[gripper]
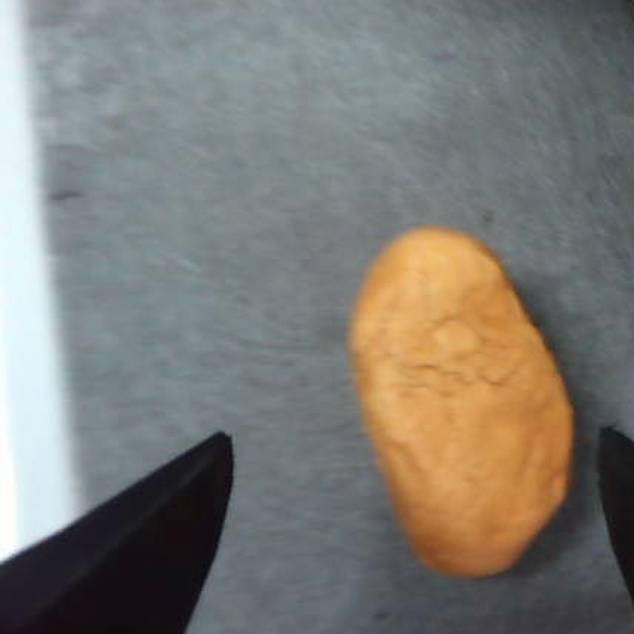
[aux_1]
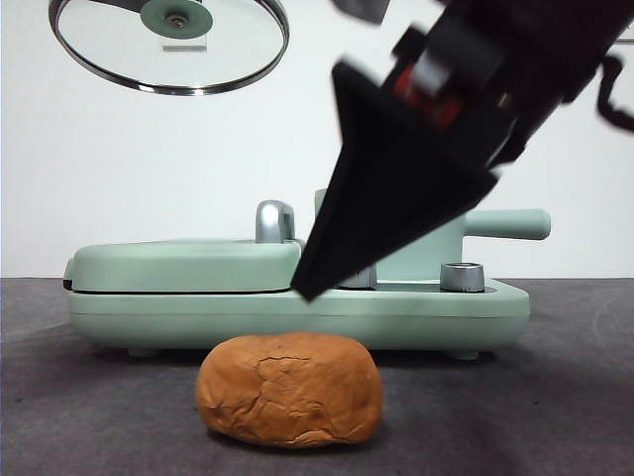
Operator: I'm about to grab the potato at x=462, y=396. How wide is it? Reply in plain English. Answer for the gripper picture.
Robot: My estimate is 5 centimeters.
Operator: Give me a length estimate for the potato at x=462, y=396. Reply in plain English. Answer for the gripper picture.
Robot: It comes to about 9 centimeters.
